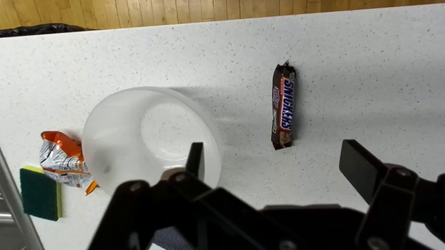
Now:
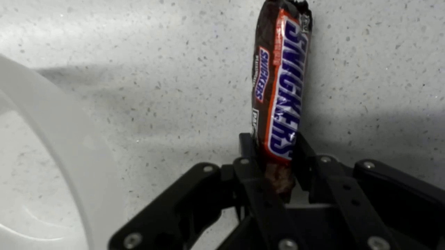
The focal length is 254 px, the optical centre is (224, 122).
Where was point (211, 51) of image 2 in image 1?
[252, 83]
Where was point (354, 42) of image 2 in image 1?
[315, 83]
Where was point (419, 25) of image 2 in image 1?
[343, 77]
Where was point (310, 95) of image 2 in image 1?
[294, 104]
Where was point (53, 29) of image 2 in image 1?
[182, 70]
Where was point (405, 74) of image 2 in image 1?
[336, 97]
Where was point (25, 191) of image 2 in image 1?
[164, 139]
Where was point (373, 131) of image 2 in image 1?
[321, 120]
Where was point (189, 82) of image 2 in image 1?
[242, 96]
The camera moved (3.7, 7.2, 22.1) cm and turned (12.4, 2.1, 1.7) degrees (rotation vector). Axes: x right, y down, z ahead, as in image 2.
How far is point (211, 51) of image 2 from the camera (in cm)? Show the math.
Match in image 1: (252, 83)
Lens distortion: small
Corrected for the turn = (252, 83) rotated by (-12.4, -2.1, -1.7) degrees = (242, 138)
Parallax in y = 138 − 51 = 87 px
Pixels from centre = 138 − 122 = 16 px
Depth = (focal length × move down − pixels from centre × move ahead) / parallax = (254 × 7.2 − 16 × 22.1) / 87 = (1828.8 − 353.6) / 87 = 1475.2 / 87 = 17.0 cm
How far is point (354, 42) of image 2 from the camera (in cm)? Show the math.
Match in image 1: (315, 83)
Lens distortion: small
Corrected for the turn = (315, 83) rotated by (-12.4, -2.1, -1.7) degrees = (303, 136)
Parallax in y = 136 − 42 = 94 px
Pixels from centre = 136 − 122 = 14 px
Depth = (focal length × move down − pixels from centre × move ahead) / parallax = (254 × 7.2 − 14 × 22.1) / 94 = (1828.8 − 309.4) / 94 = 1519.4 / 94 = 16.2 cm
